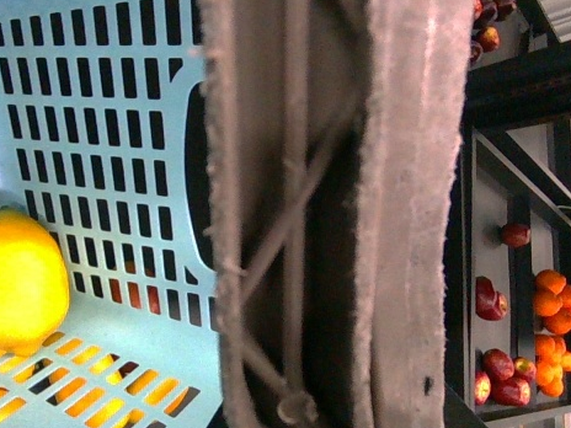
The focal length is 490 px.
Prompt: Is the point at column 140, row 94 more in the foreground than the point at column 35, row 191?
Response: yes

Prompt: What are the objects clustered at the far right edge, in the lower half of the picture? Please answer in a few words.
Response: Small round orange fruits

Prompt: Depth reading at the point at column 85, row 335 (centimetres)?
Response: about 31.6 cm

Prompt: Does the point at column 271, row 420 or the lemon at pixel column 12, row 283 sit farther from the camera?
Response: the lemon at pixel column 12, row 283

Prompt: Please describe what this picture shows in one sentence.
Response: A blurred grey structure fills the centre of the view, with a yellow fruit in a slotted pale blue basket on the left and red and orange fruits in trays on the right.

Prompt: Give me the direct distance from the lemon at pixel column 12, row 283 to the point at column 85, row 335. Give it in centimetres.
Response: about 5.6 cm

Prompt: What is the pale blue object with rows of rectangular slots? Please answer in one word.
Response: Basket

